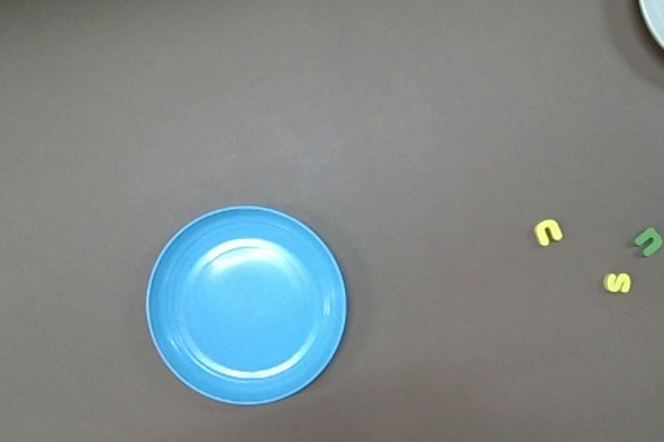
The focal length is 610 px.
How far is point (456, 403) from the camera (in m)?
0.631
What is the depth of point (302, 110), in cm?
61.2
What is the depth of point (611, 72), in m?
0.610
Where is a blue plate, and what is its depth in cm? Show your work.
Position in the image: (246, 295)
Opposite edges: (147, 305), (346, 305)
Size in pixels = 346 - 147 = 199 px
Real size ≈ 19.7 cm
Distance = focal length × real size / size in pixels = 610 × 19.7 / 199 = 60.4 cm
